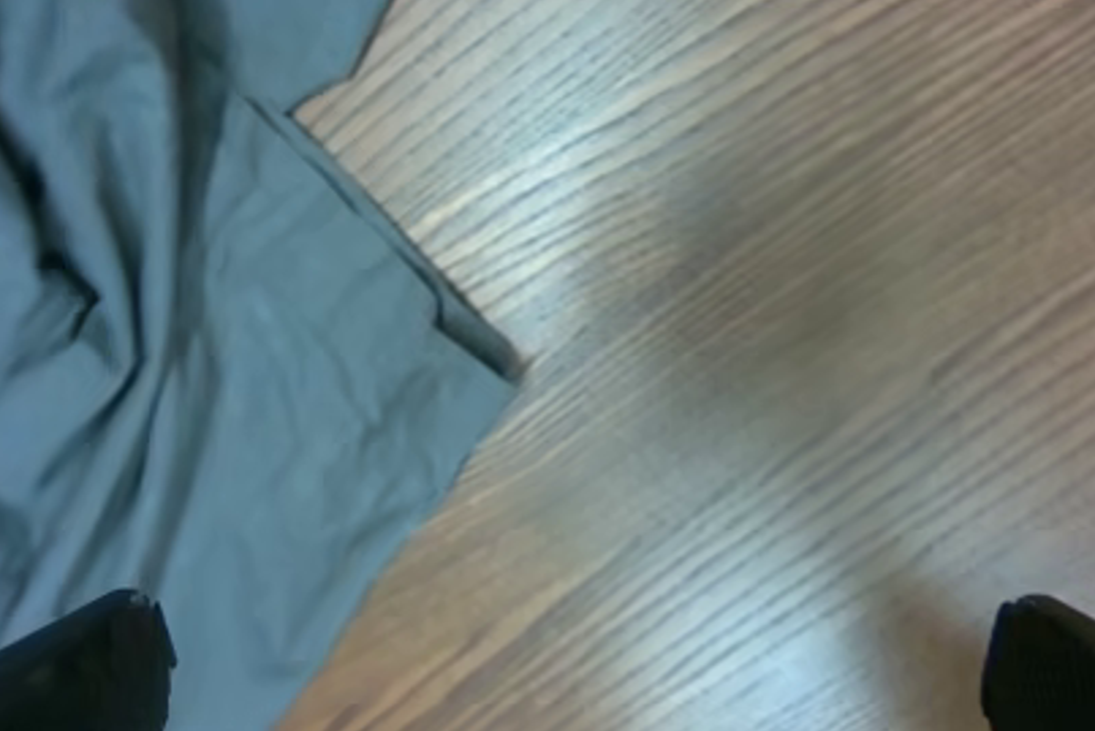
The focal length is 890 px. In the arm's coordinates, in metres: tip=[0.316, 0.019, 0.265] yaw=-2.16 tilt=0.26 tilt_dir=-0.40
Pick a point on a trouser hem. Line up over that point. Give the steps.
Trouser hem: at (39, 324)
Going straight down, the gripper lands at: (614, 292)
Error right in the picture ≈ -0.223 m
Error up in the picture ≈ -0.011 m
Picture right, in the arm's axes = (cos(yaw), sin(yaw)) = (cos(-2.16), sin(-2.16)) = (-0.556, -0.831)
Picture up, in the arm's axes = (-sin(yaw), cos(yaw)) = (0.831, -0.556)
Move = error right × picture right + error up × picture up = -0.223 × (-0.556, -0.831) + (-0.011) × (0.831, -0.556) = (0.115, 0.191) m
Goal = tip + move = (0.316, 0.019) + (0.115, 0.191) = (0.431, 0.210) m
Distance to move = √(0.115² + 0.191²) = 0.223 m
Already lined up (within 0.02 m)? 0.223 ≥ 0.02, so no
